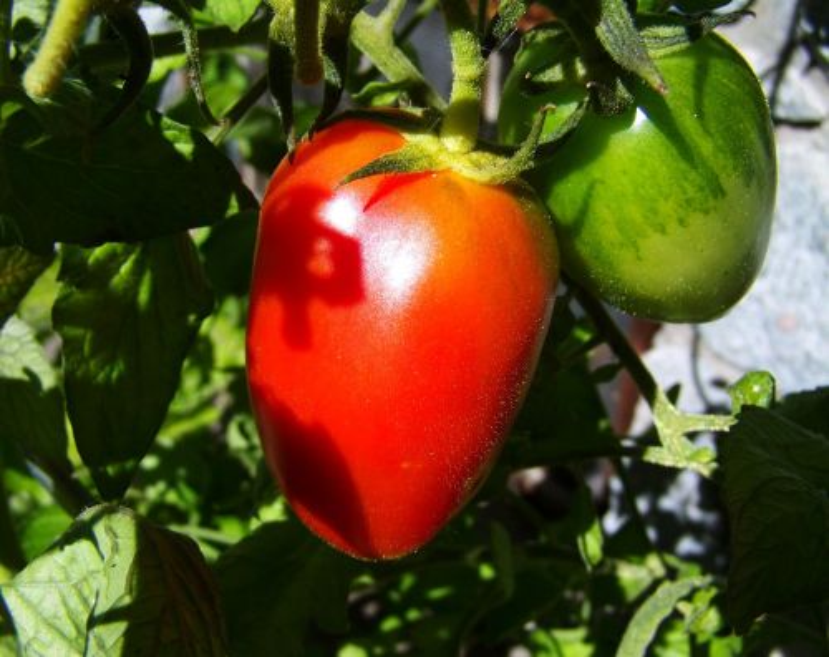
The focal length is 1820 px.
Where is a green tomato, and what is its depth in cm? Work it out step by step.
Pixel: (659, 181)
Opposite edges: (552, 42), (728, 307)
Size in the image = sqrt((728 - 552)**2 + (307 - 42)**2) = 318 px
Real size ~ 5.4 cm
Distance from the camera = focal length * real size / size in the image = 1820 * 5.4 / 318 = 30.9 cm
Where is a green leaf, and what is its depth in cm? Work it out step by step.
Pixel: (126, 347)
Opposite edges: (103, 493), (143, 244)
Size in the image = sqrt((143 - 103)**2 + (493 - 244)**2) = 252 px
Real size ~ 4.8 cm
Distance from the camera = focal length * real size / size in the image = 1820 * 4.8 / 252 = 34.7 cm
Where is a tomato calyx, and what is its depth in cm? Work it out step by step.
Pixel: (453, 160)
Opposite edges: (340, 183), (576, 125)
Size in the image = sqrt((576 - 340)**2 + (183 - 125)**2) = 243 px
Real size ~ 4.0 cm
Distance from the camera = focal length * real size / size in the image = 1820 * 4.0 / 243 = 30.0 cm
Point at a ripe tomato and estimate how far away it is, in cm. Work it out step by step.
Pixel: (390, 335)
Opposite edges: (373, 558), (400, 136)
Size in the image = sqrt((400 - 373)**2 + (558 - 136)**2) = 423 px
Real size ~ 6.8 cm
Distance from the camera = focal length * real size / size in the image = 1820 * 6.8 / 423 = 29.3 cm
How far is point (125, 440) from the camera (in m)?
0.344
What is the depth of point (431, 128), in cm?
30.5
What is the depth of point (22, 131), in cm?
30.8
